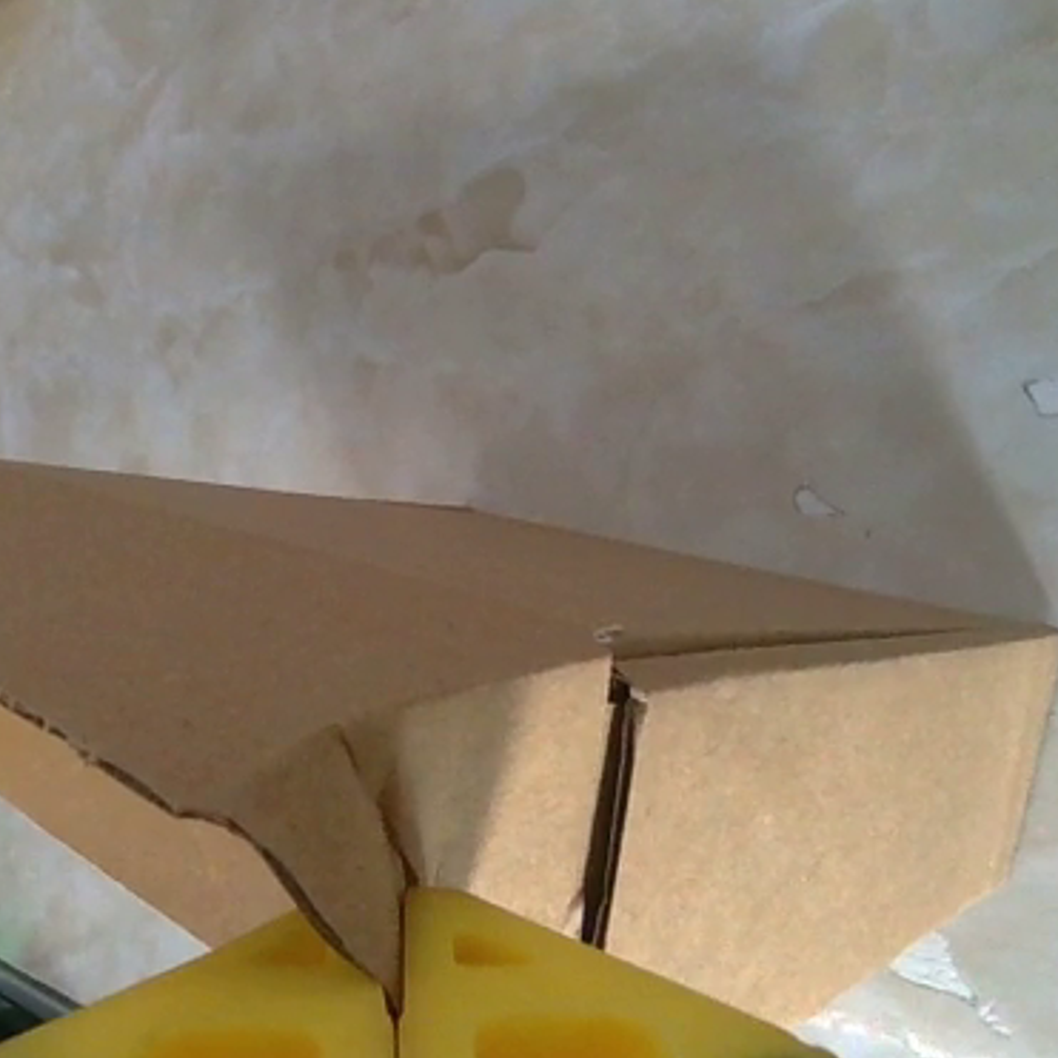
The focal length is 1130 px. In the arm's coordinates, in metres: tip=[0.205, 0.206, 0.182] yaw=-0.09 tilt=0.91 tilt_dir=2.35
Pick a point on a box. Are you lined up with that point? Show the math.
Box: pixel (335, 645)
Spot straight below the gripper: (634, 879)
Offset right in the picture: about -0.008 m
Offset up in the picture: about 0.025 m
Picture right, in the arm's axes = (cos(yaw), sin(yaw)) = (cos(-0.09), sin(-0.09)) = (0.996, -0.090)
Picture up, in the arm's axes = (-sin(yaw), cos(yaw)) = (0.090, 0.996)
Move = offset right * picture right + offset up * picture up = -0.008 * (0.996, -0.090) + 0.025 * (0.090, 0.996) = (-0.006, 0.026) m
New position = tip + move = (0.205, 0.206) + (-0.006, 0.026) = (0.199, 0.232) m
Length of the move = sqrt((-0.006)^2 + 0.026^2) = 0.027 m
Lined up (within 0.02 m)? 0.027 >= 0.02, so no
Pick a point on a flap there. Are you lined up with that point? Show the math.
Flap there: pixel (363, 862)
Spot straight below the gripper: (634, 879)
Offset right in the picture: about 0.008 m (measured parallel to the ground, though from here the point appears left of the landing spot)
Offset up in the picture: about 0.010 m
Picture right, in the arm's axes = (cos(yaw), sin(yaw)) = (cos(-0.09), sin(-0.09)) = (0.996, -0.090)
Picture up, in the arm's axes = (-sin(yaw), cos(yaw)) = (0.090, 0.996)
Move = offset right * picture right + offset up * picture up = 0.008 * (0.996, -0.090) + 0.010 * (0.090, 0.996) = (0.009, 0.009) m
New position = tip + move = (0.205, 0.206) + (0.009, 0.009) = (0.214, 0.215) m
Length of the move = sqrt(0.009^2 + 0.009^2) = 0.013 m
Lined up (within 0.02 m)? 0.013 < 0.02, so yes
